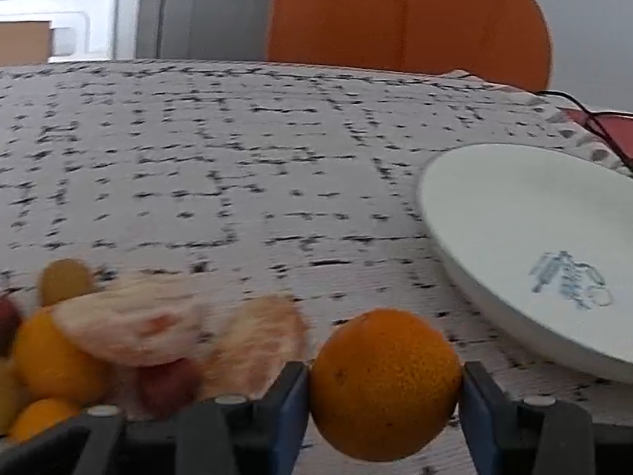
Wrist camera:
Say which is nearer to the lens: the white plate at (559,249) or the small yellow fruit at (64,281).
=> The small yellow fruit.
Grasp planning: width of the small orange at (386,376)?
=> Approx. 3cm.
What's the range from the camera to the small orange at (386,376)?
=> Approx. 13cm.
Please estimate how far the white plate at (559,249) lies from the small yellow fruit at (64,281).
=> Approx. 27cm.
